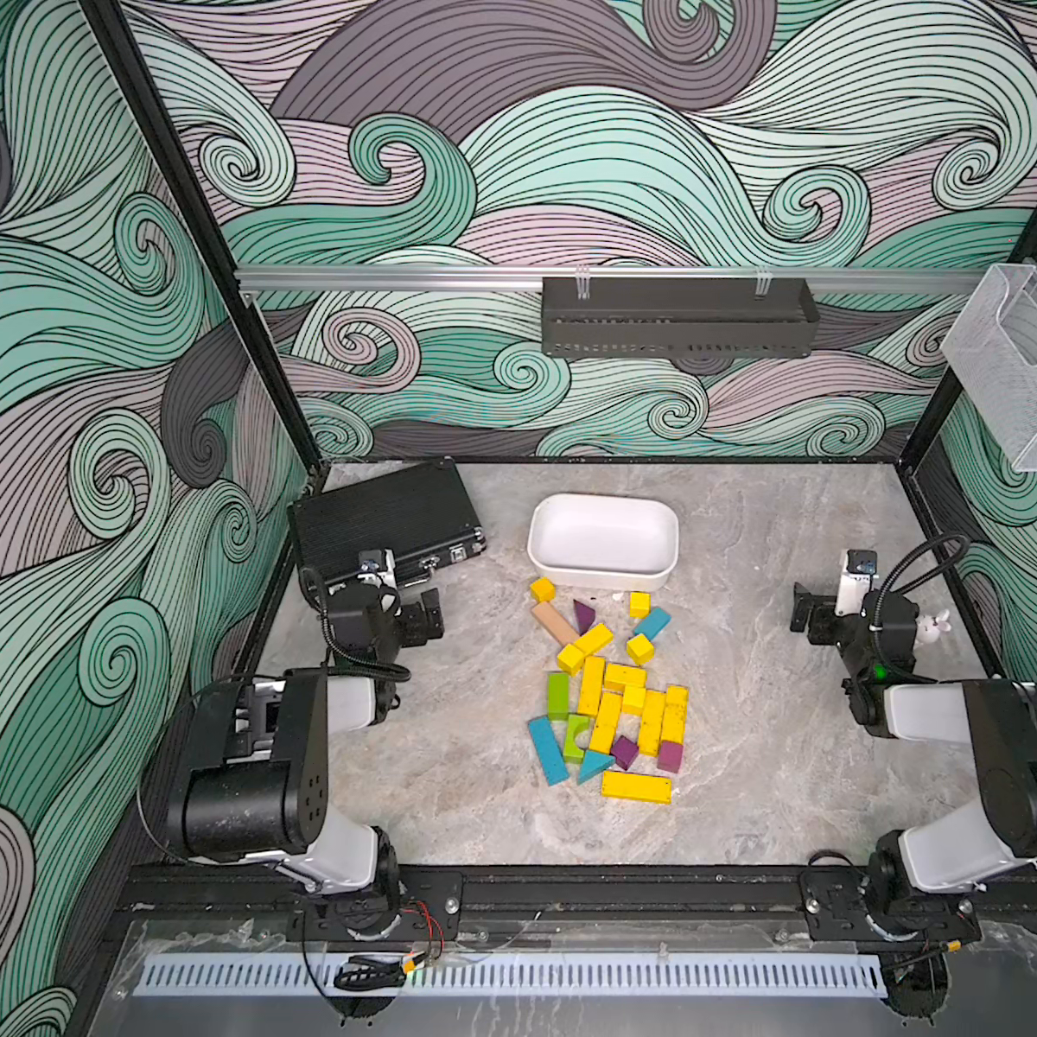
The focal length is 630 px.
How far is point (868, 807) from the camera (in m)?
0.827
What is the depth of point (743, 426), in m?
1.229
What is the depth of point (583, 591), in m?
1.039
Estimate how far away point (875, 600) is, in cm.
75.0
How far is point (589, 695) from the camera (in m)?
0.920
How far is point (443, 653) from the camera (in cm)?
96.9
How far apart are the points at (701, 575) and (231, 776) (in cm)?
76.5
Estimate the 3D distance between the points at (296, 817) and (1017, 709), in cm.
55.1
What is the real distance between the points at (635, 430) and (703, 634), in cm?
43.7
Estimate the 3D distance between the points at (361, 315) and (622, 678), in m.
0.722
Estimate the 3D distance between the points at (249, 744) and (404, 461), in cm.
80.5
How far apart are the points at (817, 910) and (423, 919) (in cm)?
46.0
